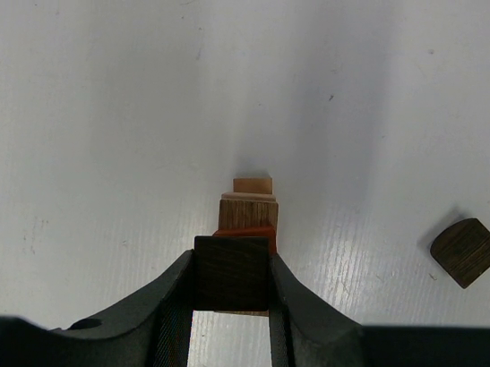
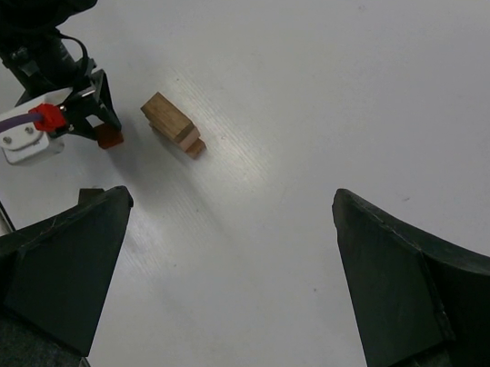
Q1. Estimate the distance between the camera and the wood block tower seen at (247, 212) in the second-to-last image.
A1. Approx. 17.5 cm

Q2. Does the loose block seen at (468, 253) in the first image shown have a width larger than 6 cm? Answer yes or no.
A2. No

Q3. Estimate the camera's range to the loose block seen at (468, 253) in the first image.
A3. Approx. 21.4 cm

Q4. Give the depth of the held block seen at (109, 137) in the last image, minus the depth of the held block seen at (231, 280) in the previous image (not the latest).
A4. 31.9 cm

